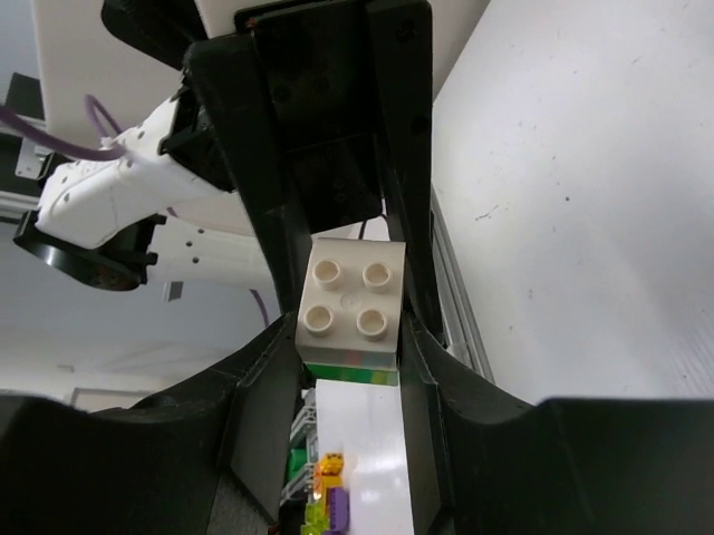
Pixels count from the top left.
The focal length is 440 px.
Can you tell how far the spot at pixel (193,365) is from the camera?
approximately 105.2 inches

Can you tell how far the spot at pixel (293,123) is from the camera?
approximately 6.8 inches

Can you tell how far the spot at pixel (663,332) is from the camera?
approximately 11.5 inches

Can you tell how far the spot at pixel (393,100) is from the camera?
approximately 6.1 inches

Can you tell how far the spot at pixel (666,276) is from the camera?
approximately 11.6 inches

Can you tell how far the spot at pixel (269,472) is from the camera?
approximately 3.8 inches

